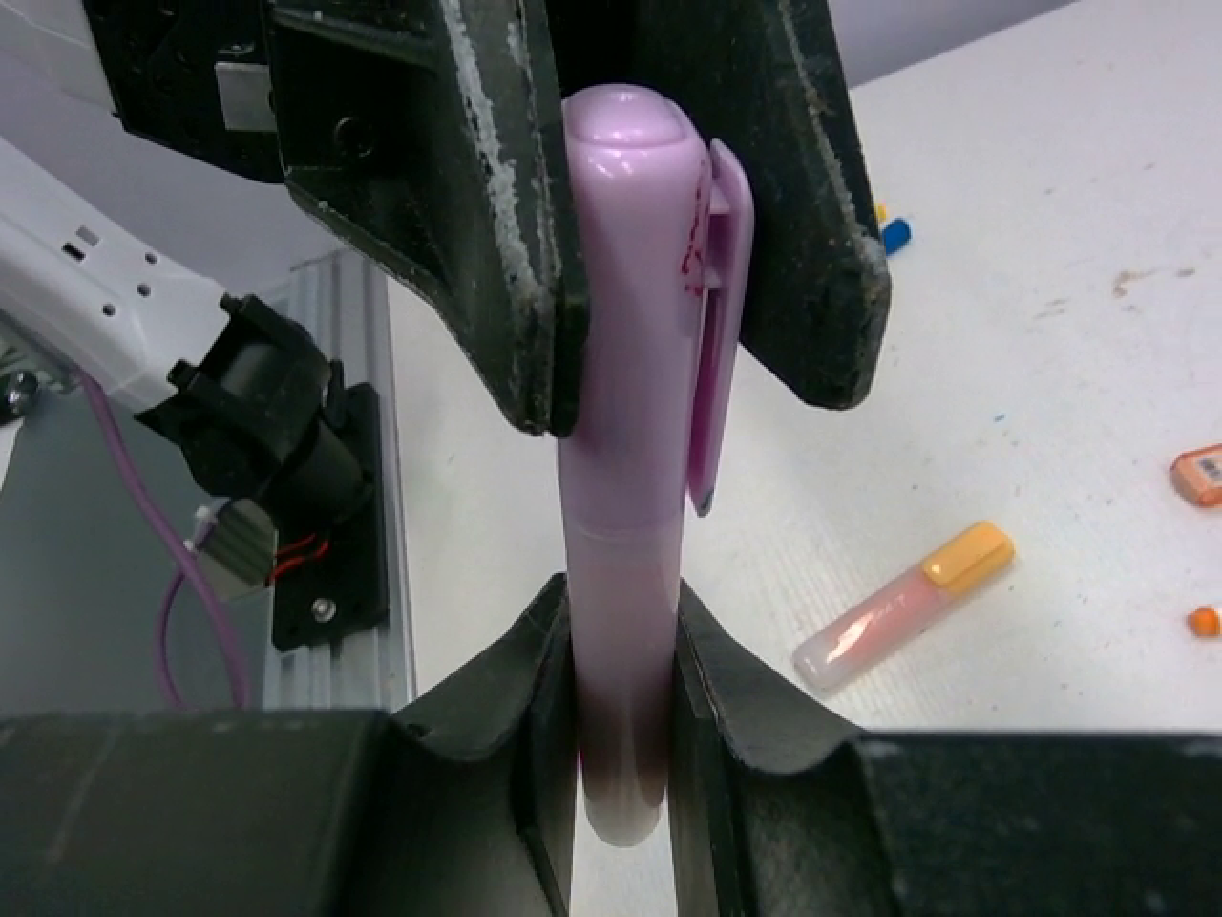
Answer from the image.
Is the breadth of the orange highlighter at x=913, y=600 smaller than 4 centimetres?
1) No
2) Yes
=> 2
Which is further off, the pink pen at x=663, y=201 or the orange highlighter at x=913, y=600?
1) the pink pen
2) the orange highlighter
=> 2
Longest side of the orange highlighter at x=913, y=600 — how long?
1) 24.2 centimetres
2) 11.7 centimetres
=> 2
